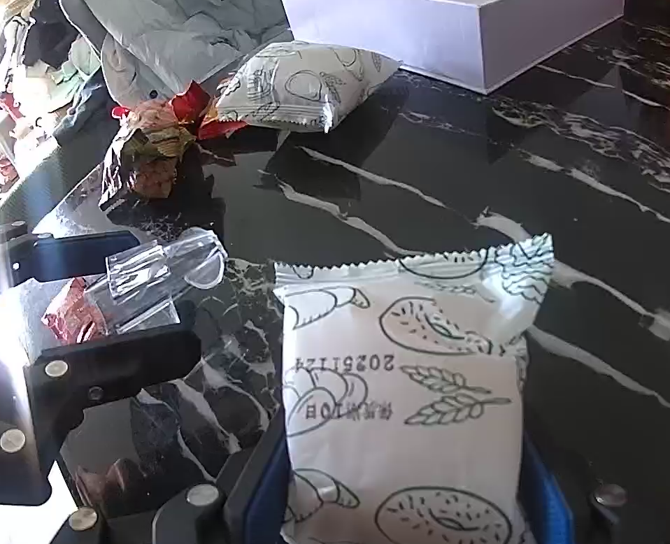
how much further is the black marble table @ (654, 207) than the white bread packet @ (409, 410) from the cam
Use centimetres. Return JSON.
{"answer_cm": 6.6}
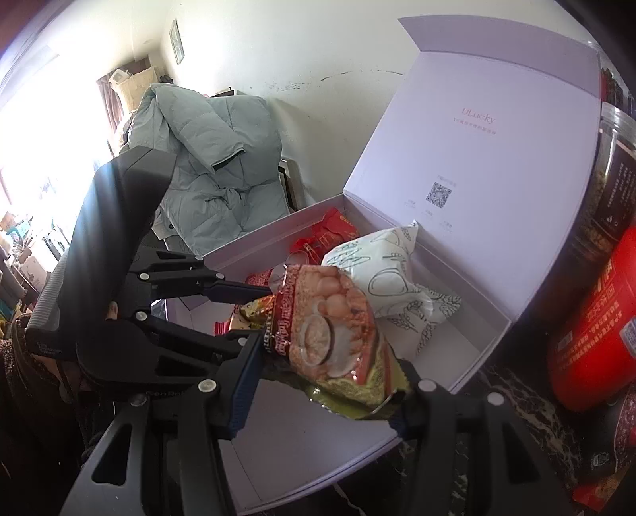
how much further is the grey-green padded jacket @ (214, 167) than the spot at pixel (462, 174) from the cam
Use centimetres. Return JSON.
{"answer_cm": 43.5}
